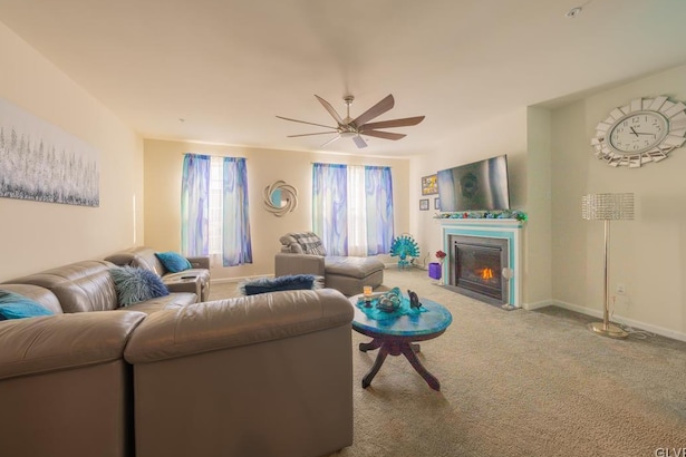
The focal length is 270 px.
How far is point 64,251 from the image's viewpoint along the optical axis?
7.60ft

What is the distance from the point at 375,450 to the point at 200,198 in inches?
180

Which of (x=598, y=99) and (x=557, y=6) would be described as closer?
(x=557, y=6)

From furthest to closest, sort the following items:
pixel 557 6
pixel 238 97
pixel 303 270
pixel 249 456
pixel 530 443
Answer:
1. pixel 303 270
2. pixel 238 97
3. pixel 557 6
4. pixel 530 443
5. pixel 249 456

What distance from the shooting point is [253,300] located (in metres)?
1.18

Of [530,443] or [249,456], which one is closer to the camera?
[249,456]

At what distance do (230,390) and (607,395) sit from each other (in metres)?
2.38

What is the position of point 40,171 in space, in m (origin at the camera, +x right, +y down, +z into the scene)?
(-2.36, -0.45, 2.02)

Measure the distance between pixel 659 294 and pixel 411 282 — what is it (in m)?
2.88

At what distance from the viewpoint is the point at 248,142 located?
15.4 feet

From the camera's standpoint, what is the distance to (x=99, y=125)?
296 cm

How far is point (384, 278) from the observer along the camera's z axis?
5156 millimetres

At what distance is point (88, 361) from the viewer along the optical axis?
869mm

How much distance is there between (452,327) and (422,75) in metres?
2.59

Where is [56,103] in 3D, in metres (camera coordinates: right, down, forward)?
(-2.50, -1.09, 2.26)

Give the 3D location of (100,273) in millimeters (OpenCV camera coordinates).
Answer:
(-2049, 381, 2197)

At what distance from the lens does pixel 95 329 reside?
907 mm

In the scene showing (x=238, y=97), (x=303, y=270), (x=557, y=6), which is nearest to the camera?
(x=557, y=6)

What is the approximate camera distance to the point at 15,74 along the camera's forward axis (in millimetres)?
1836

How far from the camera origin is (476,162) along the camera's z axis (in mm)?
3940

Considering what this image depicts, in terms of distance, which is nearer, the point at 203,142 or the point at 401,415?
the point at 401,415

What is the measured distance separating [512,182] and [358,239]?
10.2 feet

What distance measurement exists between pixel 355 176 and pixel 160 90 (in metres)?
3.81
